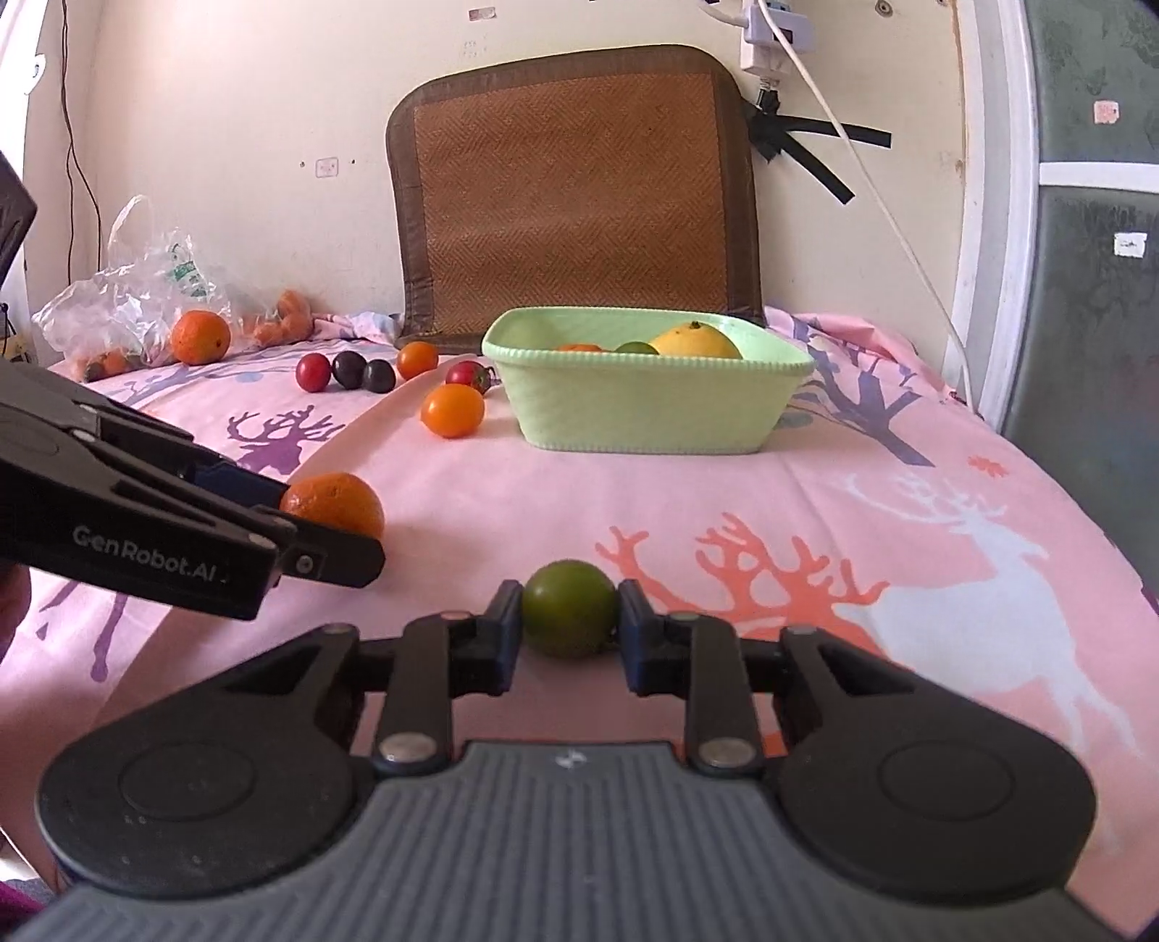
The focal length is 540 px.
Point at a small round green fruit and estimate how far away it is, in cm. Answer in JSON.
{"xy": [569, 606], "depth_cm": 13.0}
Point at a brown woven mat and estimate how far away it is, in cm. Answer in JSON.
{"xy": [573, 196], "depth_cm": 50.6}
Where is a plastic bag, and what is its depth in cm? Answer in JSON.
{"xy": [124, 298], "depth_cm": 48.7}
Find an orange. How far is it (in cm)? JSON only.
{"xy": [200, 338], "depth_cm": 46.5}
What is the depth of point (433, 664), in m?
0.078
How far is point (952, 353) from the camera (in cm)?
50.1
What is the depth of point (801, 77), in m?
0.422
